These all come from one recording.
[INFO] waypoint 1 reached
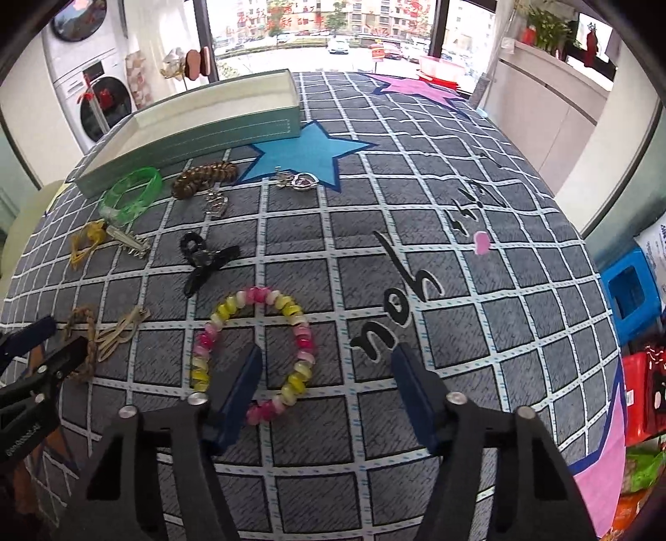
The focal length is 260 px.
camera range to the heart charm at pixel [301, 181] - 7 inches
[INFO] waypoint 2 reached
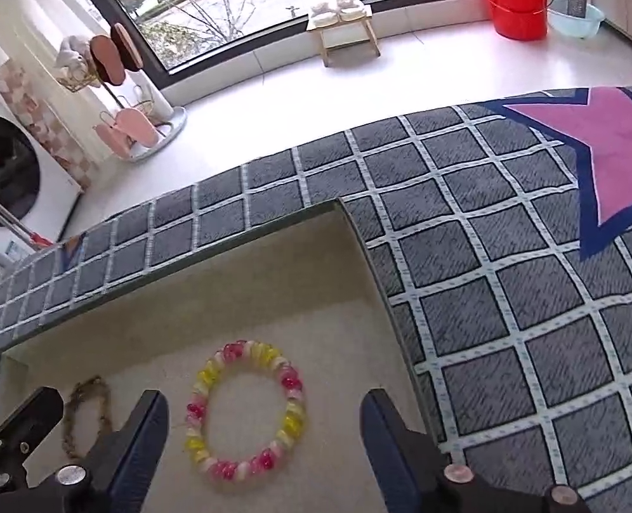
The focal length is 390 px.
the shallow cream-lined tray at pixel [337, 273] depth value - 8 inches
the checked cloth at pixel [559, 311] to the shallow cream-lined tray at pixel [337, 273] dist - 5 inches
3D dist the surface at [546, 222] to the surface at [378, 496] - 7 inches
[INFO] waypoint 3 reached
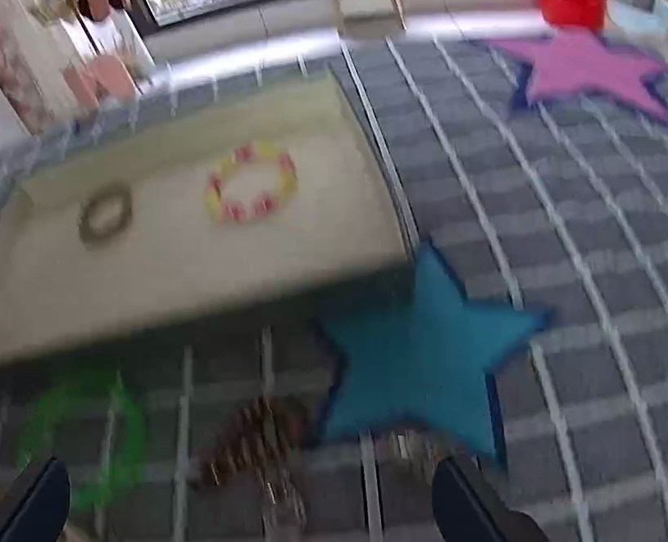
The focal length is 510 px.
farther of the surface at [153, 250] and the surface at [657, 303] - the surface at [153, 250]
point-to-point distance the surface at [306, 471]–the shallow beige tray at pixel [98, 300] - 7 inches
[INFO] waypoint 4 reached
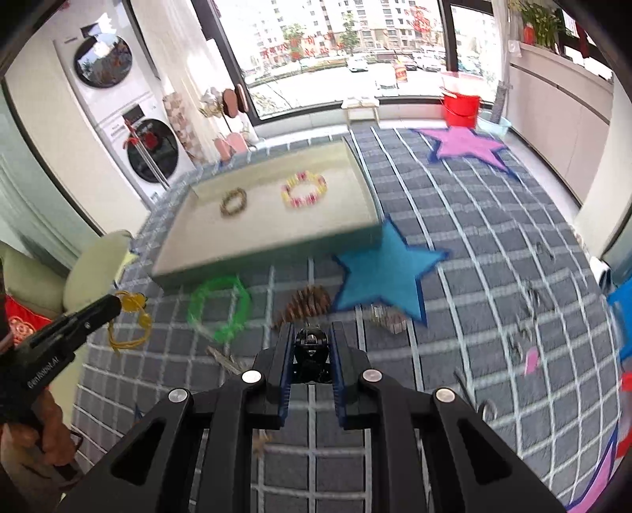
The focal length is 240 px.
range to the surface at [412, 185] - 11 inches
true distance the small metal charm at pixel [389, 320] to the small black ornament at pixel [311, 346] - 5 inches
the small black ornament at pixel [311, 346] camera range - 4 inches
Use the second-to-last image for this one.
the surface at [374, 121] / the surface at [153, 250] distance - 7 inches
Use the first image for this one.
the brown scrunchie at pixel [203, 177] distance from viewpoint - 7 inches
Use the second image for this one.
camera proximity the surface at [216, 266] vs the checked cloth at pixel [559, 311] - the checked cloth at pixel [559, 311]
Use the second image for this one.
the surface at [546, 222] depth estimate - 8 inches
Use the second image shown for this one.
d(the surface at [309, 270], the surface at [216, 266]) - 2 inches
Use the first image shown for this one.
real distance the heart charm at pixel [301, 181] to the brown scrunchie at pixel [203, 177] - 3 inches
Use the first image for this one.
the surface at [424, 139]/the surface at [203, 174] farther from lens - the surface at [424, 139]
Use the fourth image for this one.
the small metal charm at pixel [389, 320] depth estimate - 8 inches
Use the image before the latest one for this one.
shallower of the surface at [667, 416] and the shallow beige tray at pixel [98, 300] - the surface at [667, 416]
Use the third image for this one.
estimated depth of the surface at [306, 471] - 8 inches
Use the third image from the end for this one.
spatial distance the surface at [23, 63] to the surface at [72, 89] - 12 inches
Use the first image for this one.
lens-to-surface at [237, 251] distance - 6 inches
